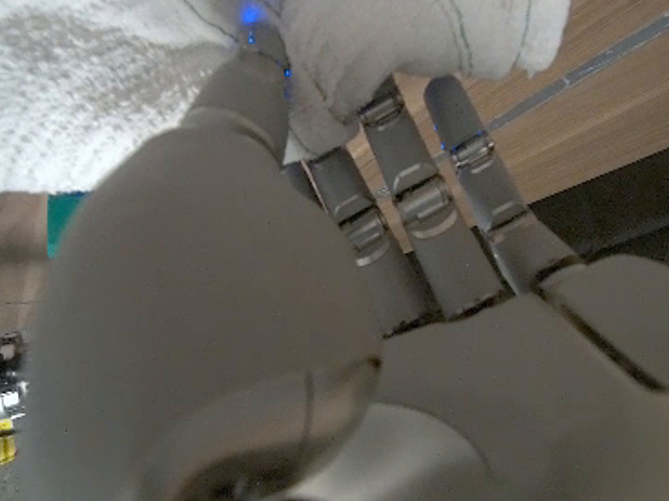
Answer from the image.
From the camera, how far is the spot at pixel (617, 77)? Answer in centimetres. 25.8 centimeters.
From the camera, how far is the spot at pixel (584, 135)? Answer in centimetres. 33.9 centimeters.
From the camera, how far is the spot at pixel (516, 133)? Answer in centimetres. 31.5 centimeters.
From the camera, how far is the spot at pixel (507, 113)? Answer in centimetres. 27.9 centimeters.
